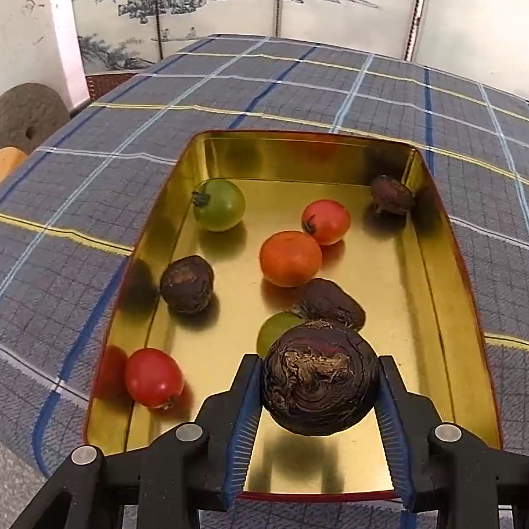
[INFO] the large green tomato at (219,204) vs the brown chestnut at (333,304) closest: the brown chestnut
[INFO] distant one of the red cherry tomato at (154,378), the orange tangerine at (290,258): the orange tangerine
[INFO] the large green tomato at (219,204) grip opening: 3.6 cm
